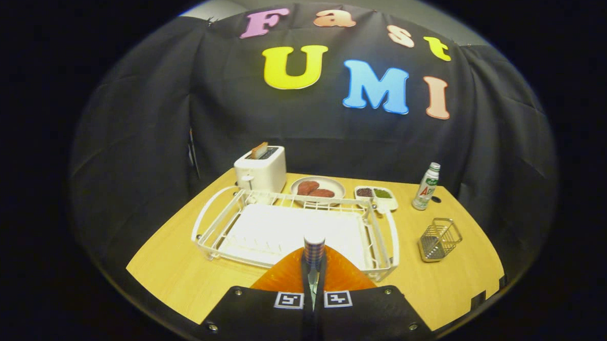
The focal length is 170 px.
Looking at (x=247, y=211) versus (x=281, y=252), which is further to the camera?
(x=247, y=211)

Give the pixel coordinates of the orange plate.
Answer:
[291,274]

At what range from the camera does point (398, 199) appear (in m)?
0.558

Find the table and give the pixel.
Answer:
[179, 278]

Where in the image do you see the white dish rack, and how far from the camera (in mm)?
(249,232), 393 mm

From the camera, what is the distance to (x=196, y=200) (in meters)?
0.527

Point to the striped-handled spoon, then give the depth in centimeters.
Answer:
[314,250], 9.5 centimeters

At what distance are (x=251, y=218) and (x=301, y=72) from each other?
0.737m

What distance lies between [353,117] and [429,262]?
727 mm

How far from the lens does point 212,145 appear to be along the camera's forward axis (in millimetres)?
813

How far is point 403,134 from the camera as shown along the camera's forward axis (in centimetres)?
73.4

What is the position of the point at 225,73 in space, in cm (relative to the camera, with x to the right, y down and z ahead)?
(-40.9, -58.0, 65.1)

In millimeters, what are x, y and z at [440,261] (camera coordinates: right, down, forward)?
(345, 259, 249)

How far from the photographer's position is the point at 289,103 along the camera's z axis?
0.724 metres

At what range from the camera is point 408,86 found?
2.095 feet

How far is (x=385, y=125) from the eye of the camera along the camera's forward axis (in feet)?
2.391

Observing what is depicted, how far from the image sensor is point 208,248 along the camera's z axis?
0.259m

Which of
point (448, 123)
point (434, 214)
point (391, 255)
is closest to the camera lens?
point (391, 255)

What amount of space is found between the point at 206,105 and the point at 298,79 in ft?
1.637

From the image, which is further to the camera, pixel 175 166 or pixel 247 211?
pixel 175 166

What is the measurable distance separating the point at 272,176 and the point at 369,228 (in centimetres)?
33.1
